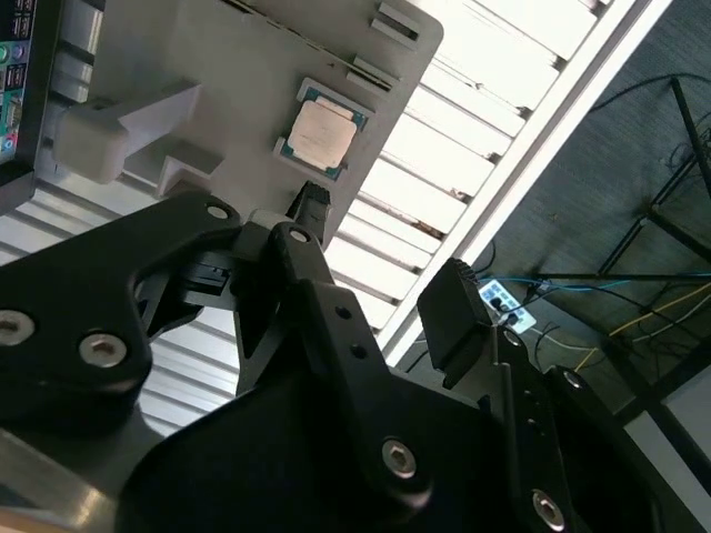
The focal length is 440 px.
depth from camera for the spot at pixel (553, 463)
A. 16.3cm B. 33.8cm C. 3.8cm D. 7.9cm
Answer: D
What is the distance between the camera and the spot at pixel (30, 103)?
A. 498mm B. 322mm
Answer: B
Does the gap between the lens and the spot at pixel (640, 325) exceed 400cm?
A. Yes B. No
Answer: B
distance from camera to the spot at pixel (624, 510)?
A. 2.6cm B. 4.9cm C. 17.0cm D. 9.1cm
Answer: D
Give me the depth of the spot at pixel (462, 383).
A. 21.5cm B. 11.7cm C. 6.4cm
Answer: B
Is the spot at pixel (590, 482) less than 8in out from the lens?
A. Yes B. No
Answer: A
